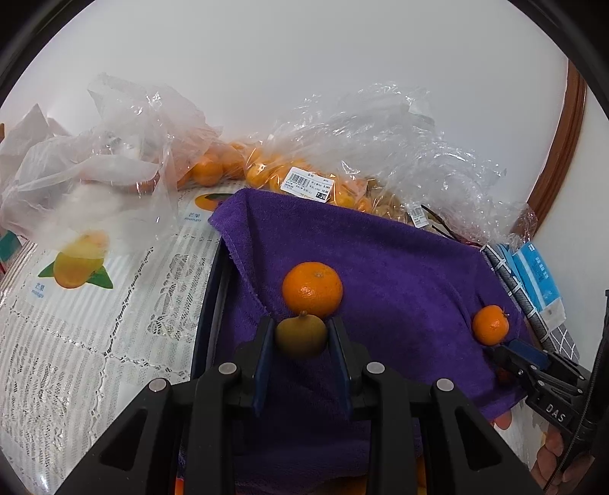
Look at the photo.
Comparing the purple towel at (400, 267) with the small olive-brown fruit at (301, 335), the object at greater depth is the purple towel.
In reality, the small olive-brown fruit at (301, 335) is 2.6cm wide.
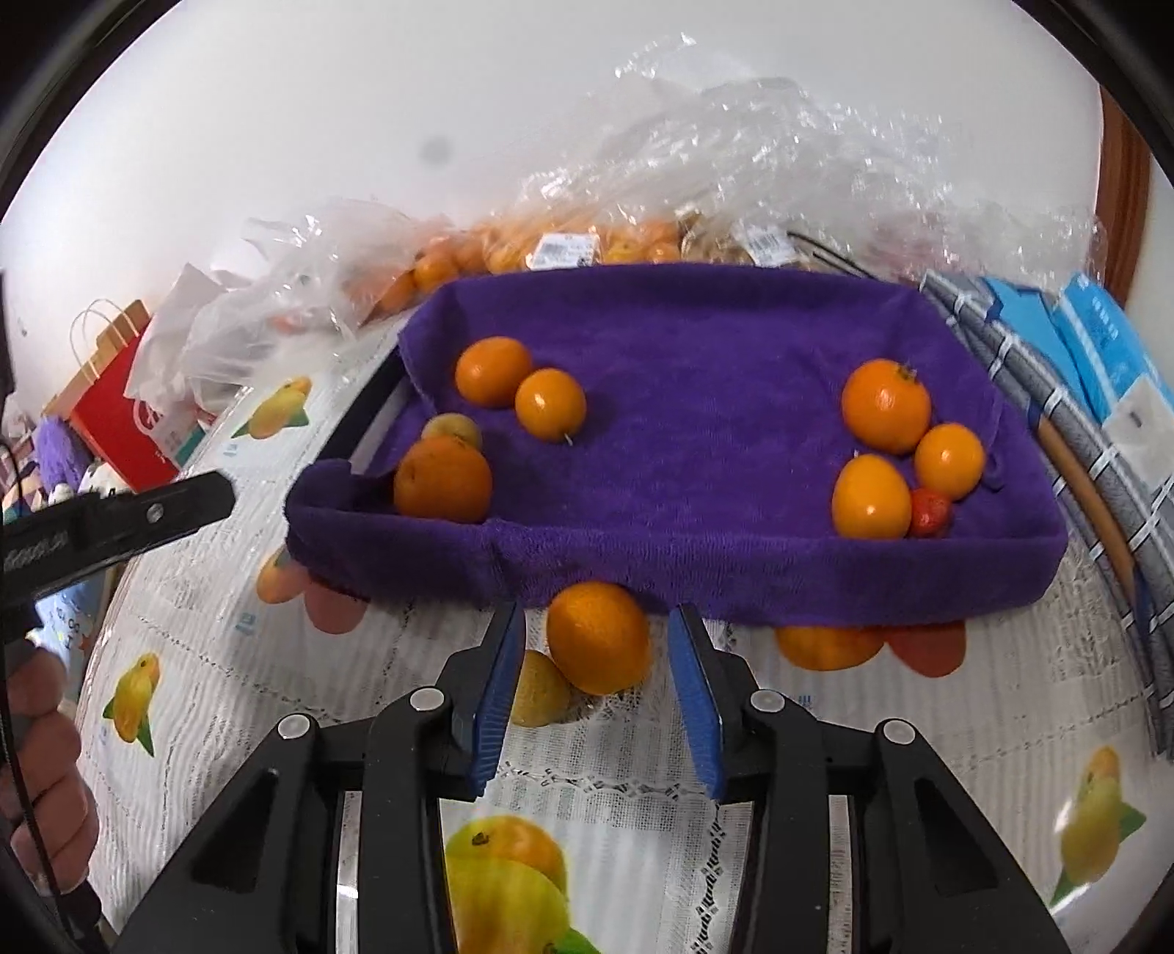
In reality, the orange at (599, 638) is 3.1cm wide.
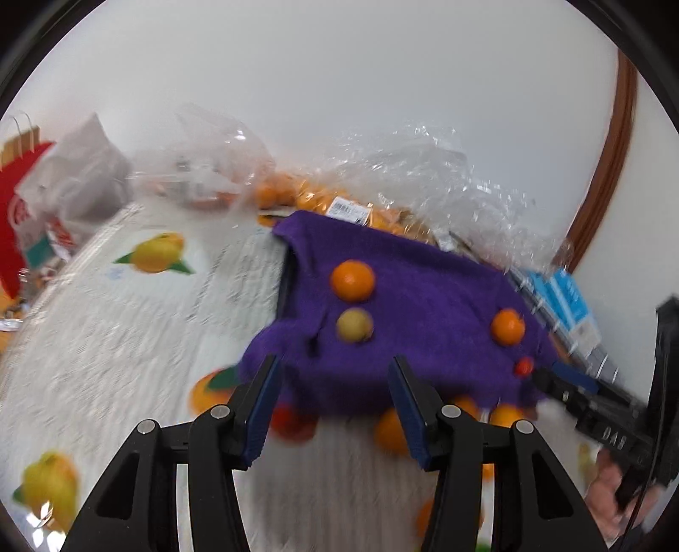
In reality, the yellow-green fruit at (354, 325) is 2.8cm wide.
